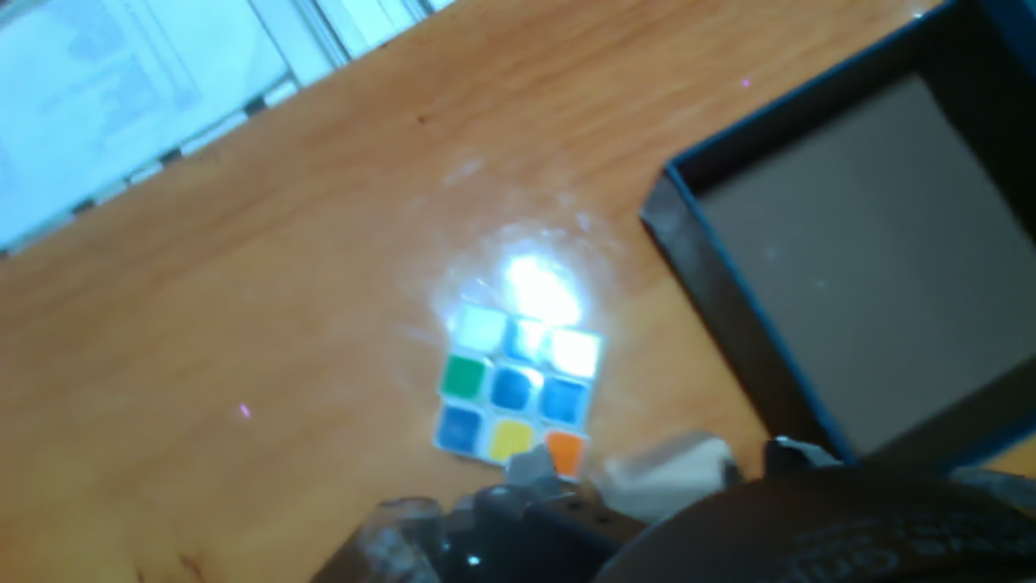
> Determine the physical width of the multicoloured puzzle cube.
2.2 inches
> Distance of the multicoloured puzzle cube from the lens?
10.6 inches
